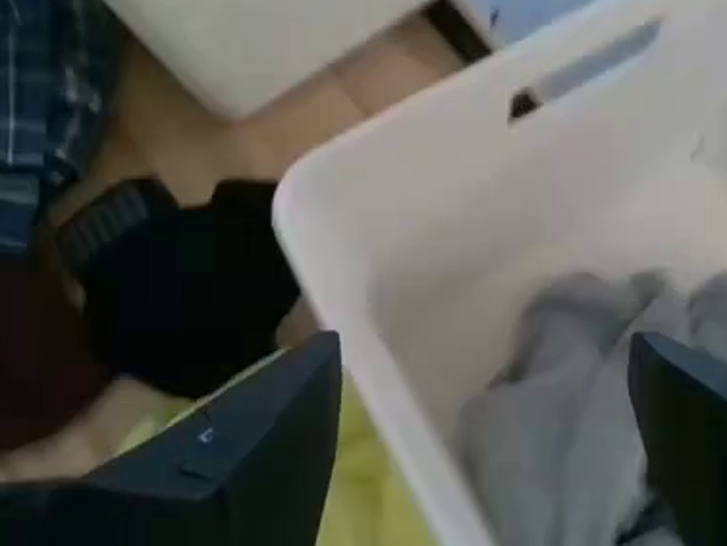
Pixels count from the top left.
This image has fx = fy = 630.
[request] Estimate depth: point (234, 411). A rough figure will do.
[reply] Approx. 0.08 m
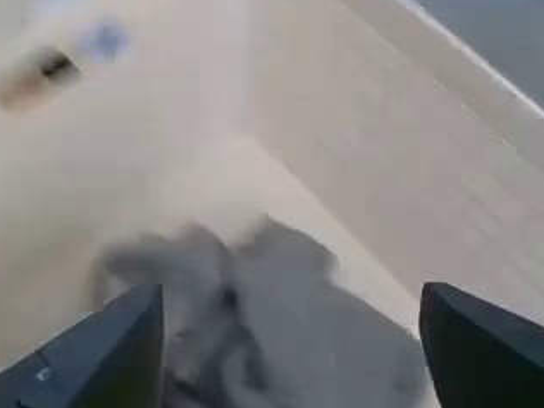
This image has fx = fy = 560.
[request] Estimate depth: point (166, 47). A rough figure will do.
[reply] Approx. 0.34 m
